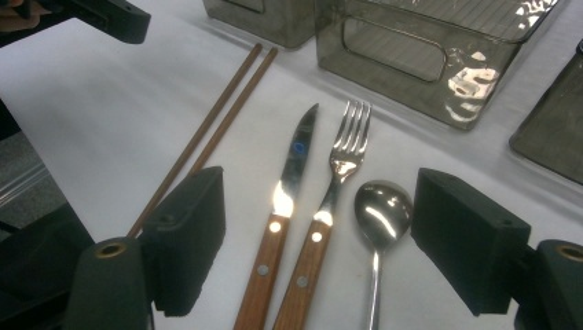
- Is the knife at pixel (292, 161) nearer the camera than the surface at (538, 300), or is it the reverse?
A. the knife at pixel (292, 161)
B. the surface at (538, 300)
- B.
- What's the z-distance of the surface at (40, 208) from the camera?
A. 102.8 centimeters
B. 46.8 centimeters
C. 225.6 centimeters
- A.
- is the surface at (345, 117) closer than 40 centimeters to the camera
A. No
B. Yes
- B.
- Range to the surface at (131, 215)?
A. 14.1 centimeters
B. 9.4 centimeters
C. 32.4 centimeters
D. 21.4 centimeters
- D.
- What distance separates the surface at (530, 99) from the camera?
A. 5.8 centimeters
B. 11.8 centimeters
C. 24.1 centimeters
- C.
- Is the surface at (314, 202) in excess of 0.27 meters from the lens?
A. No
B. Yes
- A.
